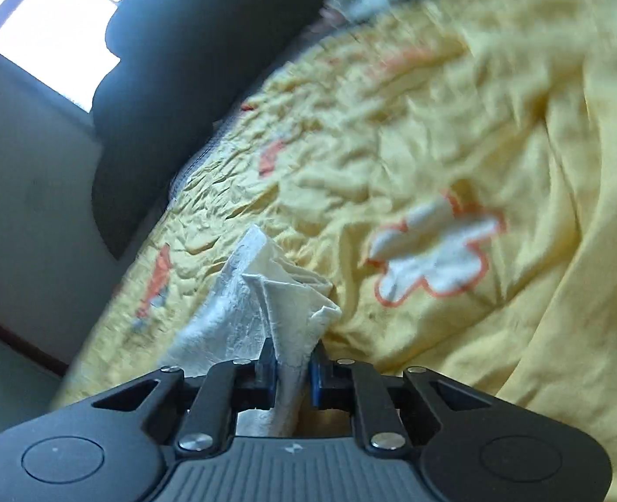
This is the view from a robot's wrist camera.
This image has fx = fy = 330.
### Camera distance of the point at (109, 261)?
a: 2.2 ft b: 8.2 ft c: 4.2 ft d: 1.1 ft
c: 4.2 ft

### Tell me how far it is between the point at (305, 96) and the point at (77, 128).
a: 4.1 ft b: 8.7 ft c: 18.4 ft
a: 4.1 ft

### Measure how much further back the point at (280, 46) is relative to the point at (305, 96).
a: 2.9 ft b: 1.7 ft c: 5.0 ft
a: 2.9 ft

### What's the 3D distance the point at (109, 261) to the point at (280, 46)?
a: 8.1 ft b: 4.1 ft c: 16.0 ft d: 2.1 ft
b: 4.1 ft

### Estimate the distance between the camera and the point at (77, 128).
a: 1.3 ft b: 3.5 ft c: 2.2 ft
b: 3.5 ft

### How far off is the point at (22, 231) from the point at (278, 41)?
a: 7.9 ft b: 4.8 ft c: 12.9 ft
b: 4.8 ft

### Please report the distance between the lens and the point at (278, 41).
a: 4.2 ft b: 7.1 ft
a: 4.2 ft

### distance from camera to the point at (22, 231)?
a: 1.0 ft b: 1.9 ft c: 3.5 ft d: 0.5 ft
c: 3.5 ft

